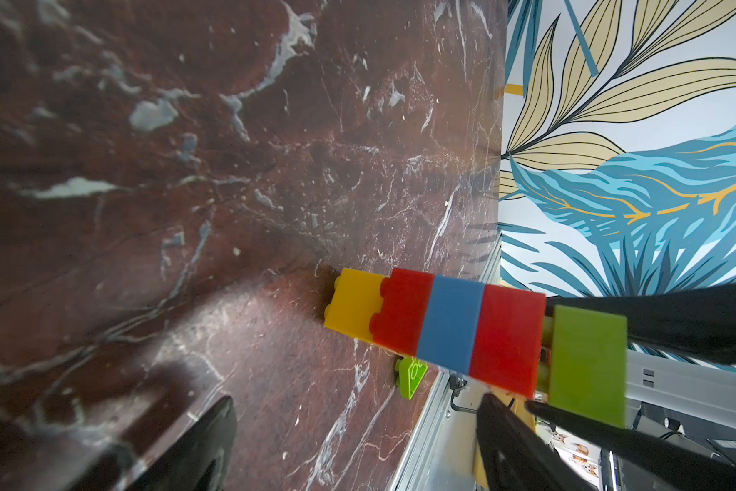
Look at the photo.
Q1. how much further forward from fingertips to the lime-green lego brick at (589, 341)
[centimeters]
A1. 0.7 centimeters

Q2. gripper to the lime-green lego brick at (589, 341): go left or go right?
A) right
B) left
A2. A

